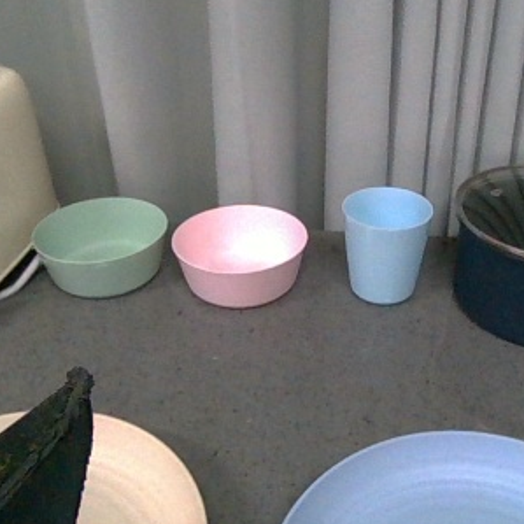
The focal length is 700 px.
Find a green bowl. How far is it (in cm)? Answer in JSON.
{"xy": [100, 246], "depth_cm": 65.8}
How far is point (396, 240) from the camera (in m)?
0.56
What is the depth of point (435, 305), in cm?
59.9
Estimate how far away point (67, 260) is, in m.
0.63
